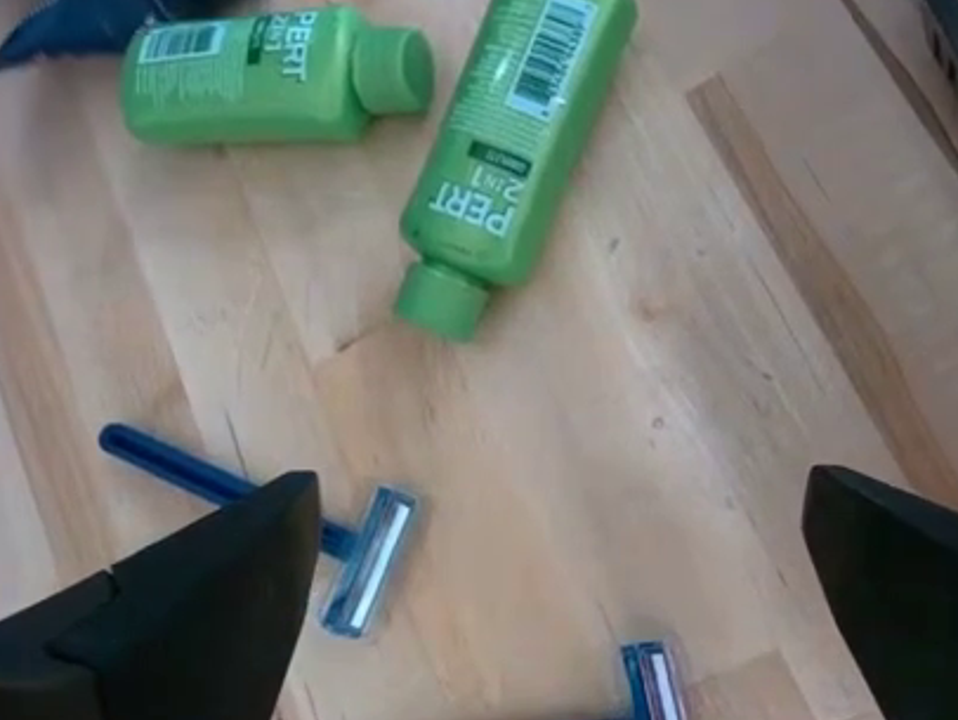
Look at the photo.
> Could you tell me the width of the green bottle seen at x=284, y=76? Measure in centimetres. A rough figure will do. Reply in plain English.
The green bottle seen at x=284, y=76 measures 3 centimetres across.
